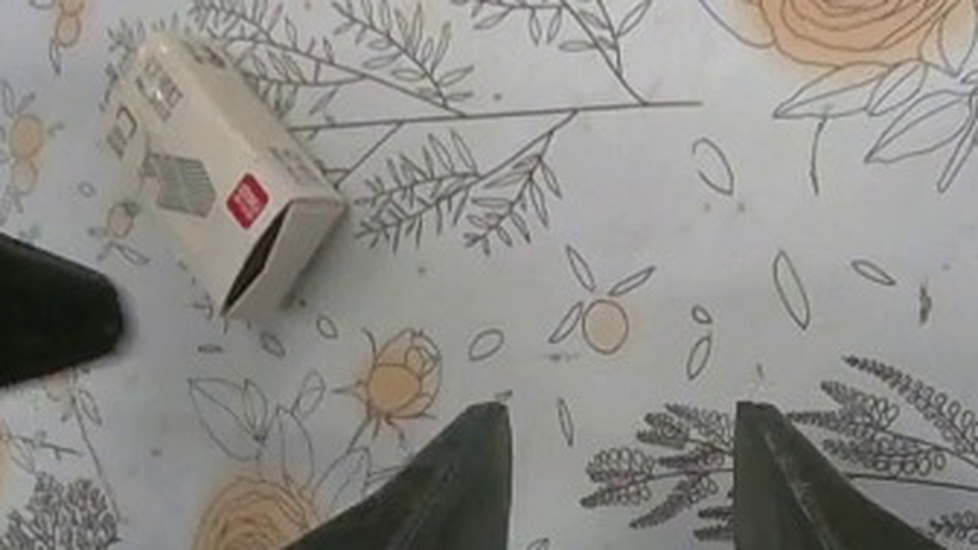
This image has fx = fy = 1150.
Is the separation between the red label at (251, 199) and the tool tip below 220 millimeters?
yes
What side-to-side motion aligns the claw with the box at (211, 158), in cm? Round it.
Around 8 centimeters left.
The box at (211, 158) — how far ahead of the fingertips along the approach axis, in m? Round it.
The box at (211, 158): 0.08 meters.
